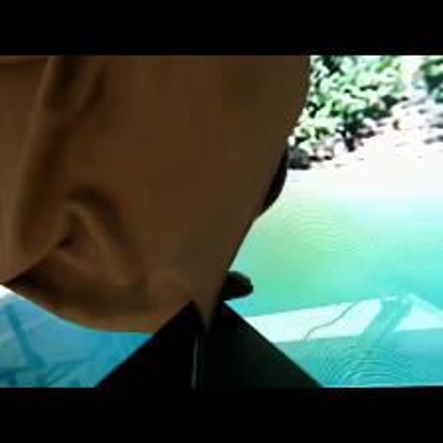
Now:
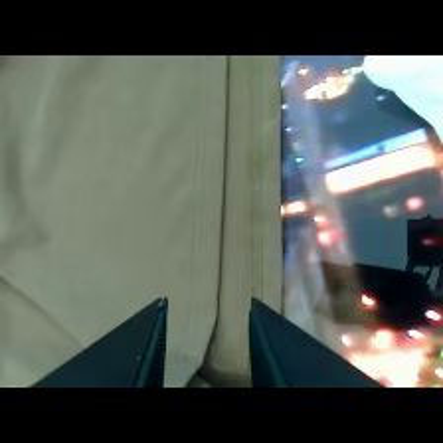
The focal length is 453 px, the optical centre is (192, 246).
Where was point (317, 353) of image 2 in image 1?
on the gripper
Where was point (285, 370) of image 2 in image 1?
on the gripper
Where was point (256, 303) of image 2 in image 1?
on the gripper
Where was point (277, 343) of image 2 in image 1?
on the gripper
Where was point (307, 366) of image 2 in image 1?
on the gripper
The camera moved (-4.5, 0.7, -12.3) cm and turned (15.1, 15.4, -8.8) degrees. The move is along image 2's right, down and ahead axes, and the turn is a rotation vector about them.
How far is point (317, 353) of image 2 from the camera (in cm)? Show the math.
In image 1: it moves with the camera, so can't triangulate
Depth by eye ≈ 12.0 cm
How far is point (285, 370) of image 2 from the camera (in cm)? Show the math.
In image 1: it moves with the camera, so can't triangulate
Depth by eye ≈ 11.8 cm
